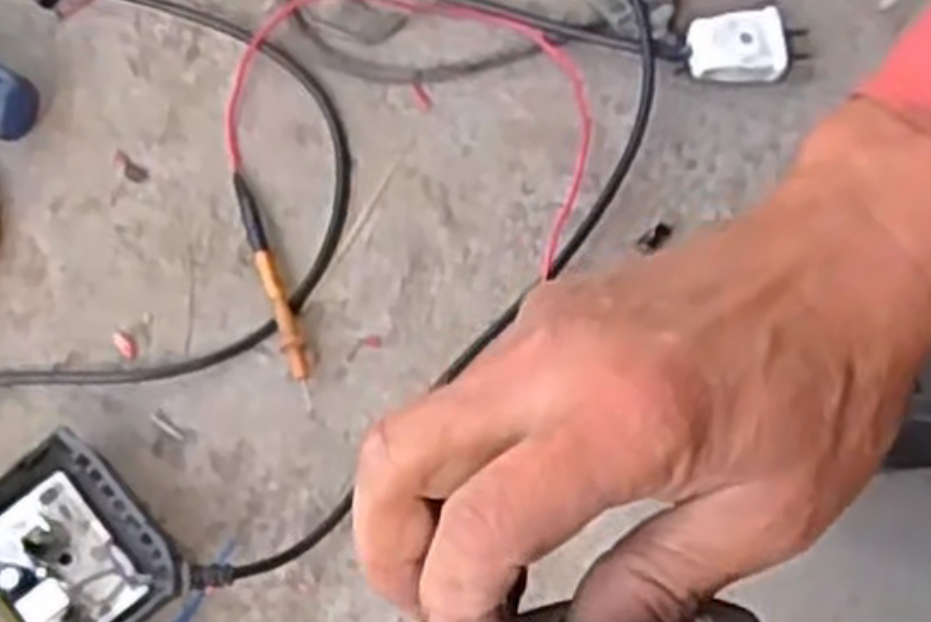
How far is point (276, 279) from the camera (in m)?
0.59
